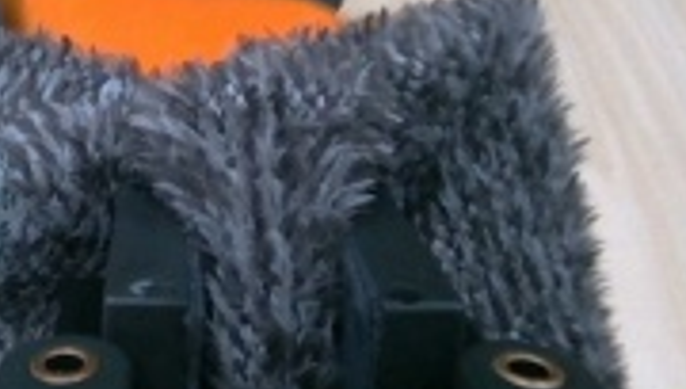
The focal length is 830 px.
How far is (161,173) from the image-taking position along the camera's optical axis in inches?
3.28

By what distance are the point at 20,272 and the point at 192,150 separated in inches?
0.86

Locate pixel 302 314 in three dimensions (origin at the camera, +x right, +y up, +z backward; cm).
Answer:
(-0.4, -1.2, -8.1)

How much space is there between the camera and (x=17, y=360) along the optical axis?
0.064m

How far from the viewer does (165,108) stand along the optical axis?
8.5cm

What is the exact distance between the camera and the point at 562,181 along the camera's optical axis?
95 millimetres

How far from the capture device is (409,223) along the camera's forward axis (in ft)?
0.286

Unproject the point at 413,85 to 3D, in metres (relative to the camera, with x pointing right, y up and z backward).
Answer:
(0.007, 0.011, -0.090)

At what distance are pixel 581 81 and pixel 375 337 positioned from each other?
25.5 centimetres

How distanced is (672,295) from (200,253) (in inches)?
8.68

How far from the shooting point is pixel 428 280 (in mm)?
78

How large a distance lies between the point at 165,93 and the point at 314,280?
25mm

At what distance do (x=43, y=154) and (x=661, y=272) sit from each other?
0.231m

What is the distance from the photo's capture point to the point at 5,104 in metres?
0.086

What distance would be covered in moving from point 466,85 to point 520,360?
3.0 cm

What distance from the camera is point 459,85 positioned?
91 mm

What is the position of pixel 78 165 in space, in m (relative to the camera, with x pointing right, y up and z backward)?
(-0.027, 0.003, -0.082)

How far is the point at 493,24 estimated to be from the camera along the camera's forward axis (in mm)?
92
